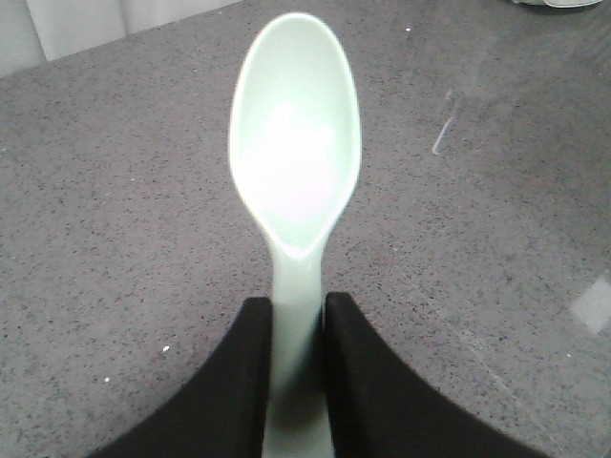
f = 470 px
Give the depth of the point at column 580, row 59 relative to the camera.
655mm
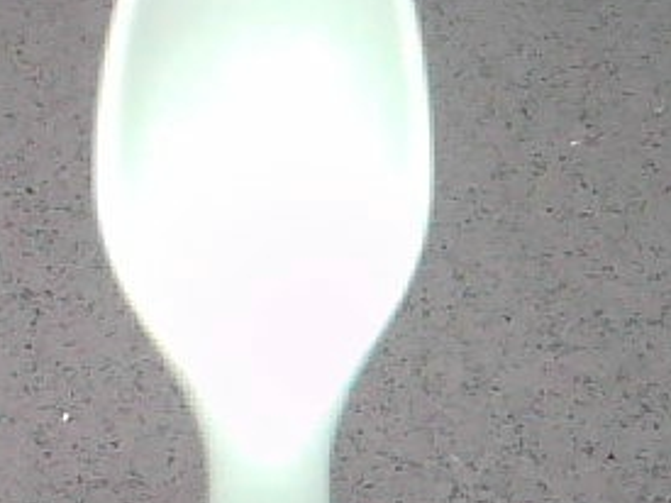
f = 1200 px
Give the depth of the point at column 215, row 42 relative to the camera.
119mm
